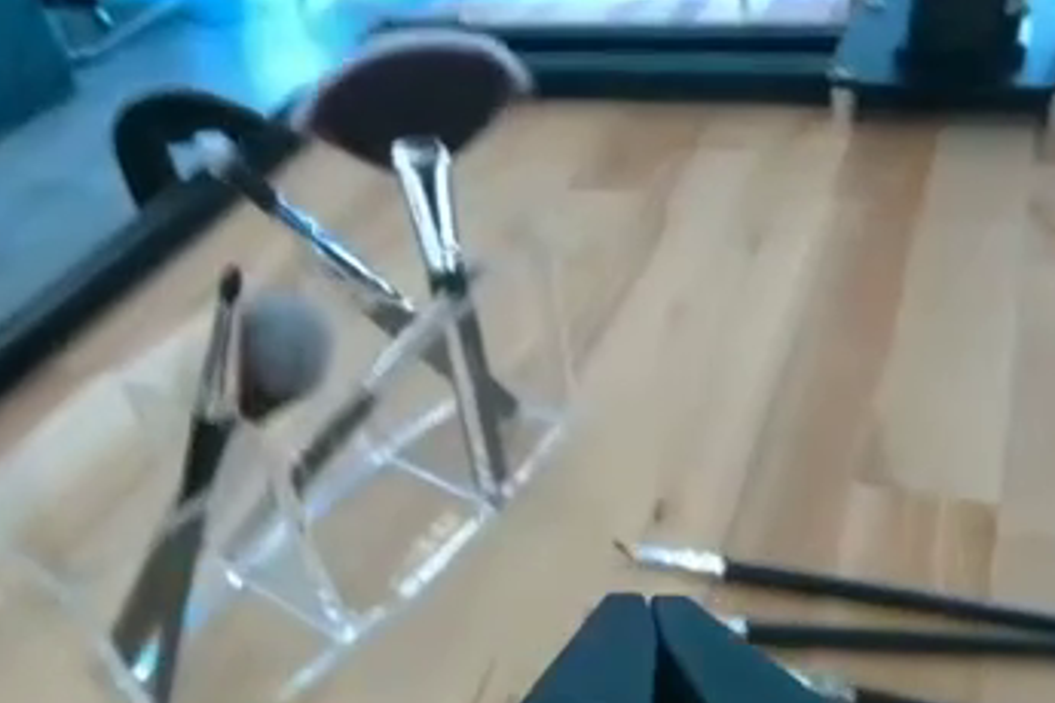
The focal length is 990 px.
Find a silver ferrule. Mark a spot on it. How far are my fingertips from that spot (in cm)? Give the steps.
Where the fingertips would meet: at (655, 644), depth ≈ 11.0 cm
Silver ferrule: at (423, 166), depth ≈ 32.6 cm
Ahead = object depth - fingertip depth = 32.6 - 11.0 = 21.6 cm
Right of the fingertips ≈ -5.6 cm
Down from the fingertips ≈ -11.9 cm
Distance = sqrt(ahead^2 + right^2 + down^2) = sqrt(21.6^2 + (-5.6)^2 + (-11.9)^2) = 25.3 cm
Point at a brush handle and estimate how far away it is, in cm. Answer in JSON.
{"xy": [750, 573], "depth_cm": 29.8}
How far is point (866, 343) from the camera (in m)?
0.378
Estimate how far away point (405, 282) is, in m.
0.460
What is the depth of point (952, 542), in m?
0.299
